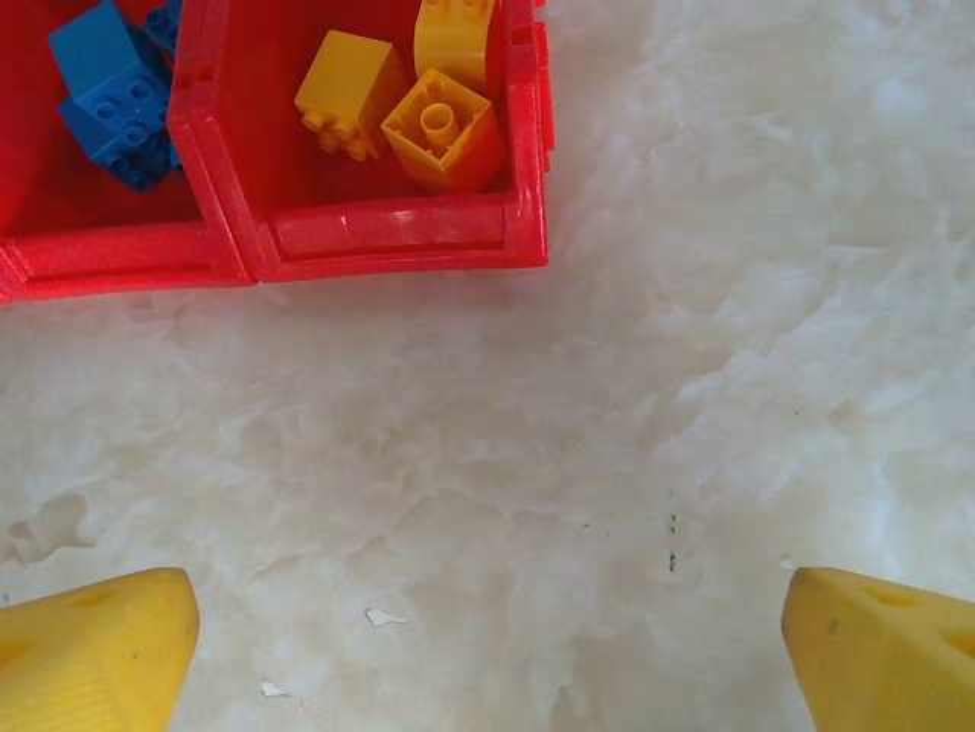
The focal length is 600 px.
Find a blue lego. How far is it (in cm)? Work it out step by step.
Position in the image: (116, 75)
Opposite edges: (74, 103), (158, 50)
Size in pixels = sqrt((158 - 74)^2 + (103 - 50)^2) = 99 px
True size: about 4.1 cm
Depth = focal length * true size / size in pixels = 600 * 4.1 / 99 = 24.8 cm
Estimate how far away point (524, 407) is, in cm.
24.4
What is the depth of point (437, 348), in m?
0.26
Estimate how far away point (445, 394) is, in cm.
25.1
